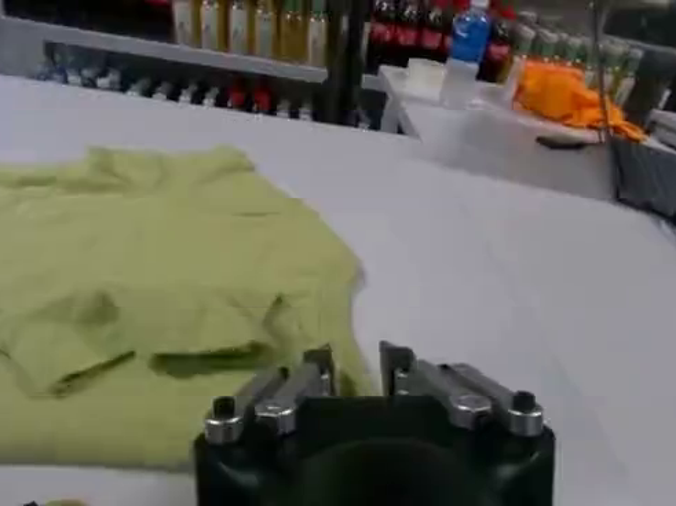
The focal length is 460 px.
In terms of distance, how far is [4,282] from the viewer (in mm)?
286

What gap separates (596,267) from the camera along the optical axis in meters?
0.446

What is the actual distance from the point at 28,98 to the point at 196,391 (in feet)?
1.731

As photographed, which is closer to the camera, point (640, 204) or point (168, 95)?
point (640, 204)

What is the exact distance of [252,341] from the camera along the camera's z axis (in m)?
0.269

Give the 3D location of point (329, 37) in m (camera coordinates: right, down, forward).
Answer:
(-0.023, -0.607, 1.294)

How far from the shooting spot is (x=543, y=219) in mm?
525

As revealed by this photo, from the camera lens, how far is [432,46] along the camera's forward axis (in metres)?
1.333

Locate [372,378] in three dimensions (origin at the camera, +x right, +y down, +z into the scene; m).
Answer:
(0.021, 0.077, 0.276)

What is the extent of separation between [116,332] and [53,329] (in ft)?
0.106

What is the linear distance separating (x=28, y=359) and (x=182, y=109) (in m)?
0.479

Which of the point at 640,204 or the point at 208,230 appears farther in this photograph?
the point at 640,204

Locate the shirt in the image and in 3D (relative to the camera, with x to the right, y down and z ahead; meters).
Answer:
[95,275], at (-0.162, 0.015, 0.307)

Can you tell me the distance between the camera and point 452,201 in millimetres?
525

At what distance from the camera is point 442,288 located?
372 millimetres

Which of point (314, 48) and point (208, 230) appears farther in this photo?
point (314, 48)

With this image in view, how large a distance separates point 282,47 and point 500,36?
642 millimetres

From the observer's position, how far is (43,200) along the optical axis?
0.383 meters
